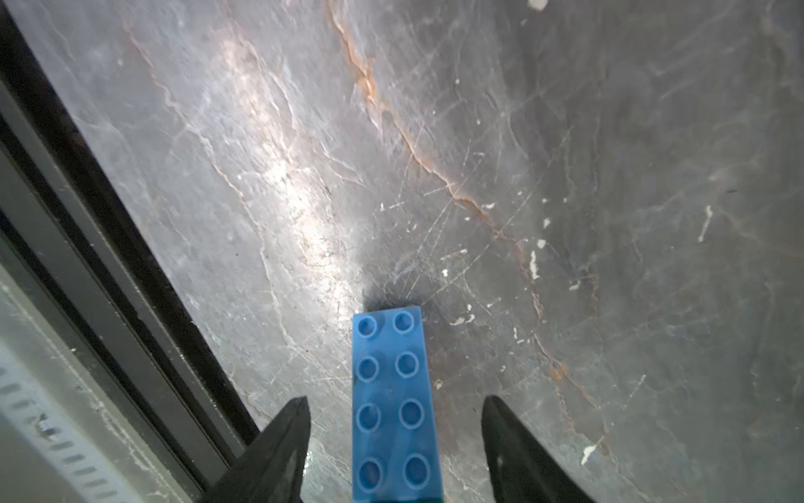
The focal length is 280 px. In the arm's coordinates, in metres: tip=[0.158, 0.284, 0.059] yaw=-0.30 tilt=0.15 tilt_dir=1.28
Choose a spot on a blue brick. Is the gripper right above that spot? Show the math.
Blue brick: at (392, 392)
Spot straight below the gripper: (396, 378)
Error right in the picture ≈ -0.002 m
Error up in the picture ≈ -0.004 m
Picture right, in the arm's axes = (cos(yaw), sin(yaw)) = (cos(-0.30), sin(-0.30)) = (0.955, -0.296)
Picture up, in the arm's axes = (-sin(yaw), cos(yaw)) = (0.296, 0.955)
Move = error right · picture right + error up · picture up = -0.002 · (0.955, -0.296) + (-0.004) · (0.296, 0.955) = (-0.003, -0.003) m
Goal = tip + move = (0.158, 0.284) + (-0.003, -0.003) = (0.155, 0.281) m
Length of the move = √((-0.003)² + (-0.003)²) = 0.004 m
Lined up (within 0.02 m)? 0.004 < 0.02, so yes
